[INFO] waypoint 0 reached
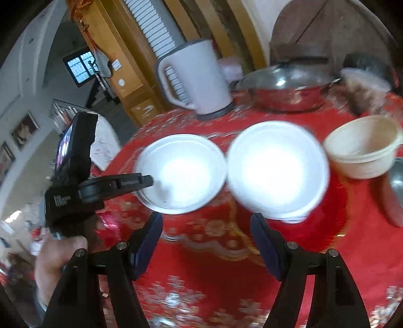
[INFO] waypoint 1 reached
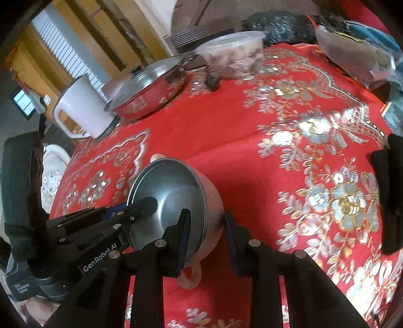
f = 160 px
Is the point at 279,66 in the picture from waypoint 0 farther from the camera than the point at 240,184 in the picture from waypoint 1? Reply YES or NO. YES.
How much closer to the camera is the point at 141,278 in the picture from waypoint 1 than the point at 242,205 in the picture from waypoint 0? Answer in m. 0.17 m.
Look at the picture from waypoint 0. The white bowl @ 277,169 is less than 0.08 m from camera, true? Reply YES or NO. NO.
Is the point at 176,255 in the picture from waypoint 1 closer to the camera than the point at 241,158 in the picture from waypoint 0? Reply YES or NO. YES.
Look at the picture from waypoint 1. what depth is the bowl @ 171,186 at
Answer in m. 0.16 m.
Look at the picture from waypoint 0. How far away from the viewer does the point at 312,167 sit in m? 0.17 m.
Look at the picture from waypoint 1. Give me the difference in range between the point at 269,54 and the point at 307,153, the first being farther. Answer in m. 0.17 m.
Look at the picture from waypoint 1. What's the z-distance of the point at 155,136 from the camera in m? 0.30 m.
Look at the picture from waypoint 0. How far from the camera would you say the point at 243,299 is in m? 0.13 m.
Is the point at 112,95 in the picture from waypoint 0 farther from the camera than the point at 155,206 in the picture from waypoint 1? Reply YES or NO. YES.
